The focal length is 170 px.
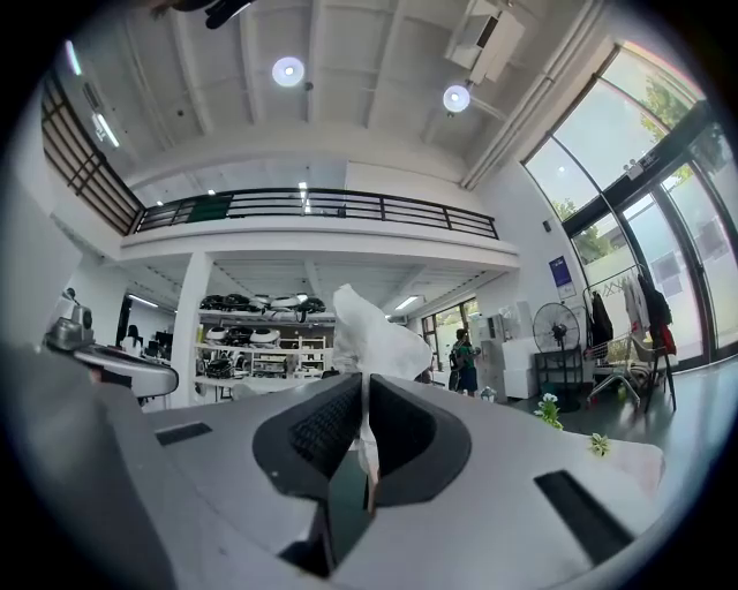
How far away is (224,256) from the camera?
2036 millimetres

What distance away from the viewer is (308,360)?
21.170 feet

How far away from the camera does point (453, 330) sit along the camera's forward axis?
524.9 cm

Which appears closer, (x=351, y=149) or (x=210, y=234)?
(x=210, y=234)

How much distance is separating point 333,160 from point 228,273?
3.396 meters

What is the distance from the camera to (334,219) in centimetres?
227.7

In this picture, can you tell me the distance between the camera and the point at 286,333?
6680 millimetres

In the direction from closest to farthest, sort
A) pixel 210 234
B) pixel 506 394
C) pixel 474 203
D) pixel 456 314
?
pixel 210 234, pixel 506 394, pixel 474 203, pixel 456 314

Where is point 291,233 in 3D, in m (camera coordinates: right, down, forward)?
(-1.042, -0.793, 2.176)

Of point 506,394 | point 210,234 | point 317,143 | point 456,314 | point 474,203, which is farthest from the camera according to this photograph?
point 456,314

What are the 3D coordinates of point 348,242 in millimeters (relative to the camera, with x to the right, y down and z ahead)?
(-266, -671, 2299)

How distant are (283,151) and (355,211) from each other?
2.321m

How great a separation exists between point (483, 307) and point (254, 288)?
5.764 m

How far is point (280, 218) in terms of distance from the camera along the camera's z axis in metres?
2.130

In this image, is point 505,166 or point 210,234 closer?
point 210,234

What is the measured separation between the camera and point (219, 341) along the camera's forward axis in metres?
1.740

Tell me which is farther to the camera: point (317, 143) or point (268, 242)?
point (317, 143)

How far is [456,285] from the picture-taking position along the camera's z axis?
4.566m

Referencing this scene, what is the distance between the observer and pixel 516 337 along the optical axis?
2.662 meters

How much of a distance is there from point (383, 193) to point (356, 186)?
557 mm

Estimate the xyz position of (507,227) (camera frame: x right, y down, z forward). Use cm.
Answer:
(306.1, -141.9, 310.7)

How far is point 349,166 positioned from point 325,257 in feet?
8.337

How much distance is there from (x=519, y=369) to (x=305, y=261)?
13.588ft
